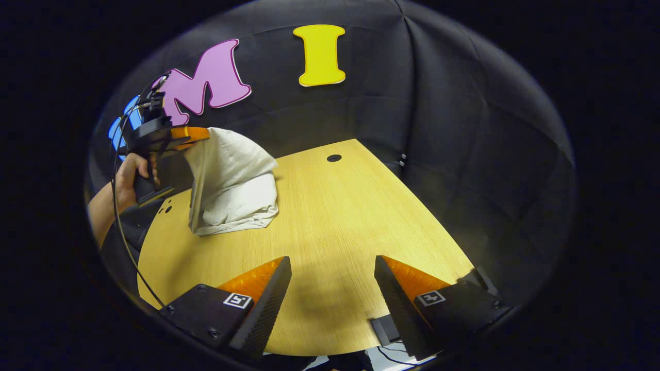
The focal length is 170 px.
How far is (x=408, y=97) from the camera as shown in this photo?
1.649ft

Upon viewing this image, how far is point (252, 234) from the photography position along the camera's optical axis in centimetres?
37.4

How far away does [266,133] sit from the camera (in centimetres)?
54.7

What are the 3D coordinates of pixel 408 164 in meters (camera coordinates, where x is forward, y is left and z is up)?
(0.697, -0.360, 0.135)

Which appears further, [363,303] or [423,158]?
[423,158]

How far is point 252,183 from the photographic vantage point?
0.47 meters

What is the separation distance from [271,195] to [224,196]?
16.4cm

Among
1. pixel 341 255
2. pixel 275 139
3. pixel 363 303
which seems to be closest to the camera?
pixel 363 303

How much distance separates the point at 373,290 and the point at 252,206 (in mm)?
353

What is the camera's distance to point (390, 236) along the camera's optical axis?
31.7 cm

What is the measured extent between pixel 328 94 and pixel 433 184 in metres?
0.59

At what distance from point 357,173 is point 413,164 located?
0.35m

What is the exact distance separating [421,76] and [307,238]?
71.5 centimetres

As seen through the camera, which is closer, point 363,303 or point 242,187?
point 363,303

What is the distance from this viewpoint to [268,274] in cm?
10.7

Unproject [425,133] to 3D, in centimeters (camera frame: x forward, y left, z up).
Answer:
(54.2, -37.2, 25.1)

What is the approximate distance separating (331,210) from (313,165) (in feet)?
0.82

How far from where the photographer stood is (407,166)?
0.71 meters

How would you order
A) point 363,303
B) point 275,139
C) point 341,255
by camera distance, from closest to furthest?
point 363,303, point 341,255, point 275,139

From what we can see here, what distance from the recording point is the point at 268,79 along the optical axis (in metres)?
0.38

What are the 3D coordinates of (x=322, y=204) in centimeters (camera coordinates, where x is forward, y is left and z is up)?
(42.7, 2.2, -4.3)

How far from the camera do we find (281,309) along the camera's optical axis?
0.707 feet

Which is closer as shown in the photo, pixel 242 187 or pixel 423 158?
pixel 242 187
